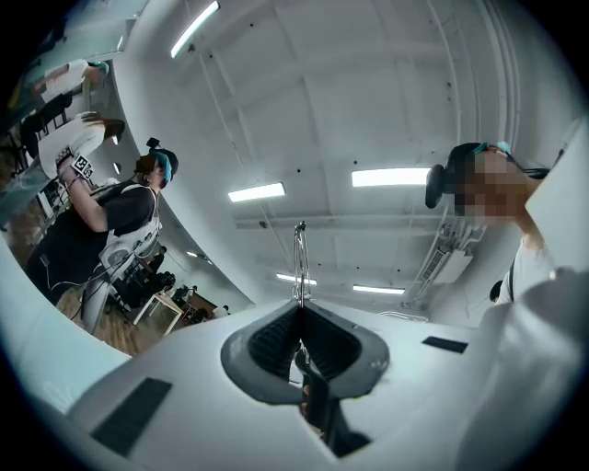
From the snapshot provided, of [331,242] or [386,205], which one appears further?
[331,242]

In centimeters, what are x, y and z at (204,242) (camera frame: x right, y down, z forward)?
(-232.3, 23.6, 312.2)

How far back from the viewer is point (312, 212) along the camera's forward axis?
10.085 ft

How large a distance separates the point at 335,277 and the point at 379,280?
1292mm

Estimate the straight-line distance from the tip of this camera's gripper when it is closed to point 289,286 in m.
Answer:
5.181

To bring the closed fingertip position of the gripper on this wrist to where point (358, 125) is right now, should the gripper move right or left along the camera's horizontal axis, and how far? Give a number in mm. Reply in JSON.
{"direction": "right", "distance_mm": 963}

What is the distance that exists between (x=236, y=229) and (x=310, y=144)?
3045mm

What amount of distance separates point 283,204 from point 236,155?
148.0 cm

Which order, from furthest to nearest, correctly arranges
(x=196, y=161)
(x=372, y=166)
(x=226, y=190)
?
(x=226, y=190) > (x=196, y=161) > (x=372, y=166)

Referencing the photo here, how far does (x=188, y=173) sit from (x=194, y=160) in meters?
0.362

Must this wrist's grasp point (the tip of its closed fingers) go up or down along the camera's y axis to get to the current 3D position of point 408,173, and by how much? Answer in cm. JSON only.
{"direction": "up", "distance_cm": 75.7}

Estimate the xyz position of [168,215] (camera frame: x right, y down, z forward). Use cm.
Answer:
(-483.1, -65.5, 412.6)

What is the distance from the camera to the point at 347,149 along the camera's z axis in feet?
6.843

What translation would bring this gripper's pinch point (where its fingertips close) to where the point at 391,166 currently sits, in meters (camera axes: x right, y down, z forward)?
(1.603, -1.185, 1.868)

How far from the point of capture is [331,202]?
9.203 feet

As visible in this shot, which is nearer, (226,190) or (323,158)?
(323,158)

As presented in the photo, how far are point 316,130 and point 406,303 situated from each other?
17.569 feet

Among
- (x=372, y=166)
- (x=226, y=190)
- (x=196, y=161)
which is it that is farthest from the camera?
(x=226, y=190)

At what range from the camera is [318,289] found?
469.7 cm

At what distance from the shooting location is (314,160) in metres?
2.393

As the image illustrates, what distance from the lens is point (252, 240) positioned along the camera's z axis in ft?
13.388

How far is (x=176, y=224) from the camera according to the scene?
4429 millimetres

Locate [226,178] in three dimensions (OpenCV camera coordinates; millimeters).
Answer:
(-1775, -1394, 3162)

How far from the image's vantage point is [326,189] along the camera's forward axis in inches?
104.92

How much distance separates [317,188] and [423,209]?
7.185 ft

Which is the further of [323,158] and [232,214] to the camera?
[232,214]

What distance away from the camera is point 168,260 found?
14.001 ft
